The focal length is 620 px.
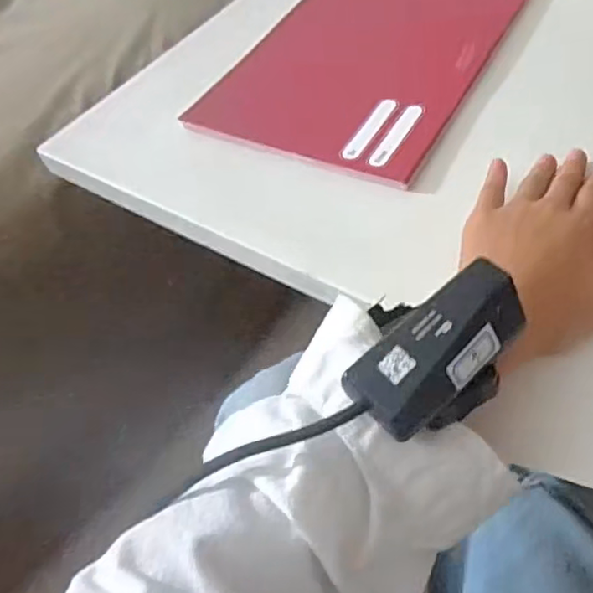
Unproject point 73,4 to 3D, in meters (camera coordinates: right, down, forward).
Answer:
(-0.258, -0.358, 0.844)

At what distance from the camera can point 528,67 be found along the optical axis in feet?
1.395

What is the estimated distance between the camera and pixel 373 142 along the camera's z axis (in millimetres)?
408

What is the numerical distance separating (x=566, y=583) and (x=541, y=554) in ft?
0.067

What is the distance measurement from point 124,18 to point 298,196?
1.741 feet

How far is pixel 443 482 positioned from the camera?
0.233 metres

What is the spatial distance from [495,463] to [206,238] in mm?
238

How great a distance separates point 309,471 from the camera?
22.3 centimetres

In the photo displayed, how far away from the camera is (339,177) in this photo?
15.62 inches

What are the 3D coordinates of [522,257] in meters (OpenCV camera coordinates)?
(0.109, -0.018, 0.279)

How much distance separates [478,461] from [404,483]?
31mm

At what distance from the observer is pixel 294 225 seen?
1.270ft

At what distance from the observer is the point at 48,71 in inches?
30.06

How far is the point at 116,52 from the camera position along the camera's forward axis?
76.5 cm

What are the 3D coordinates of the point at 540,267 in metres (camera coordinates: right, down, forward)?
(0.117, -0.013, 0.276)

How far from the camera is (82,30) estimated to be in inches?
31.88

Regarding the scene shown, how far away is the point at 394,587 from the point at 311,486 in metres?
0.069
